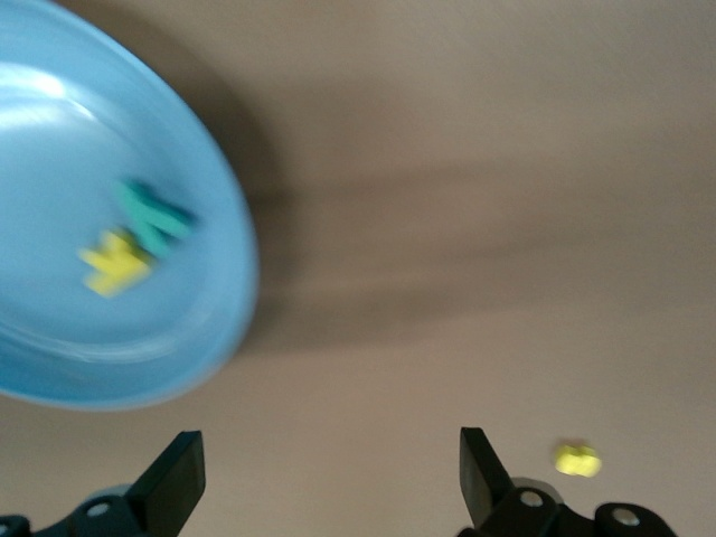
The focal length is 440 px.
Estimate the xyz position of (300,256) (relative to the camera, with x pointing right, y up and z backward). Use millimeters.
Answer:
(-31, 8, -221)

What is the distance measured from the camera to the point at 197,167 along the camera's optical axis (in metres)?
0.19

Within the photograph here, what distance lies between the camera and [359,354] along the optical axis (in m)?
0.25

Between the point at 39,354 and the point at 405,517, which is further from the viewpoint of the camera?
the point at 405,517

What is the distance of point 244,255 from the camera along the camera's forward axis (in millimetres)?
197

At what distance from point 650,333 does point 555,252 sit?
0.08m

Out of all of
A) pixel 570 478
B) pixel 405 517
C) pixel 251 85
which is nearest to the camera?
pixel 251 85

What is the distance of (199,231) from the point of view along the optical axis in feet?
0.68

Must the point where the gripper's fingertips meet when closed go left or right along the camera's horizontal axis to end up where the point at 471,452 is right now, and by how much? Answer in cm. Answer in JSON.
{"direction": "right", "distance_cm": 4.4}

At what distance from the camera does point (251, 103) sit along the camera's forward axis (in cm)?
18.6

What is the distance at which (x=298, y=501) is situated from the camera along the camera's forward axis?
1.036 feet

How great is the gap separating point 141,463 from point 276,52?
0.28 m

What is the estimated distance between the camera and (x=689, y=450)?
11.47 inches

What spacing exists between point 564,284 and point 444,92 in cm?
11.9

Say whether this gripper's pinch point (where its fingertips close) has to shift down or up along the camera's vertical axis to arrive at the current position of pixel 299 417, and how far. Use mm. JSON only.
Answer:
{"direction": "down", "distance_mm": 30}

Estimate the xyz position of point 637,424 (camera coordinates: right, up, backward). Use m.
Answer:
(0.179, -0.098, -0.280)

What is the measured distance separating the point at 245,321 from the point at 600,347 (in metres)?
0.20

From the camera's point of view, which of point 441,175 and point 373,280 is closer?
point 441,175

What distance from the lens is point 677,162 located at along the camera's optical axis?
199 millimetres

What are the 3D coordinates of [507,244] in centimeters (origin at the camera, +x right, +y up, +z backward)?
(7.4, 1.5, -21.8)

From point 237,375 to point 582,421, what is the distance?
220mm

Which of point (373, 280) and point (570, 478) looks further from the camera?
point (570, 478)

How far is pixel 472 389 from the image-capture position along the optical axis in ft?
0.87

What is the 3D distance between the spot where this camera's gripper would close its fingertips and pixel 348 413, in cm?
11.2

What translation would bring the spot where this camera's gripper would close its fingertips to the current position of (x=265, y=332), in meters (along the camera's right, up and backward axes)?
(-0.044, 0.029, -0.080)

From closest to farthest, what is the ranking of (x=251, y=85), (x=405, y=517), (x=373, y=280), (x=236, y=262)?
(x=251, y=85) < (x=236, y=262) < (x=373, y=280) < (x=405, y=517)

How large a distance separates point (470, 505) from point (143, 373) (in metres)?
0.19
